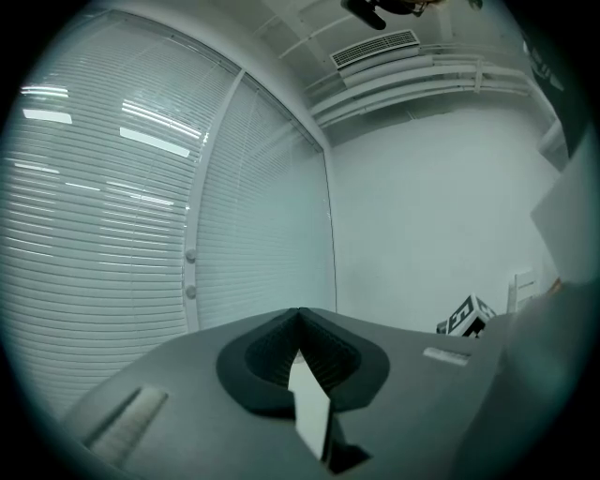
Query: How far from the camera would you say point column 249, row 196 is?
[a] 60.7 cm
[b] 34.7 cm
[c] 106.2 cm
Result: [a] 60.7 cm
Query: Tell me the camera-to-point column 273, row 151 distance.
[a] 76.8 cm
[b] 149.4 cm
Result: [a] 76.8 cm
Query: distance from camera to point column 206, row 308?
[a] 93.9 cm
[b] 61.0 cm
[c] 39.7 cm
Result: [c] 39.7 cm
